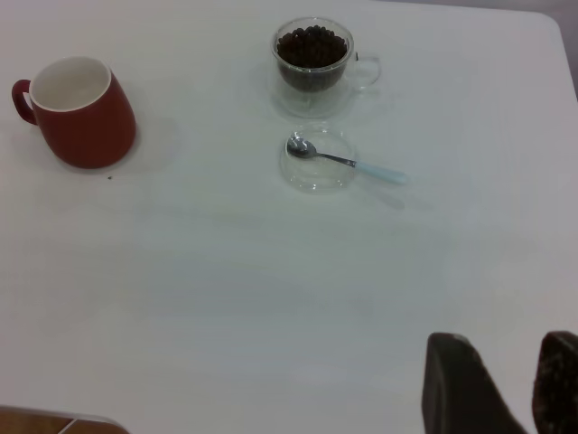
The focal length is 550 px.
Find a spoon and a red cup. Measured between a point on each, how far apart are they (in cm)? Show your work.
Spoon: pixel (300, 148), depth ≈ 60.0 cm
Red cup: pixel (81, 110), depth ≈ 51.5 cm
Difference across the image ≈ 20.7 cm
Depth difference = 60.0 - 51.5 = 8.5 cm
Distance = √(difference across the image² + depth difference²) = √(20.7² + 8.5²) = 22.4 cm
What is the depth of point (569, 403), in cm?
11.4
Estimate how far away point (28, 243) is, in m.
0.540
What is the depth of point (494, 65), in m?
0.667
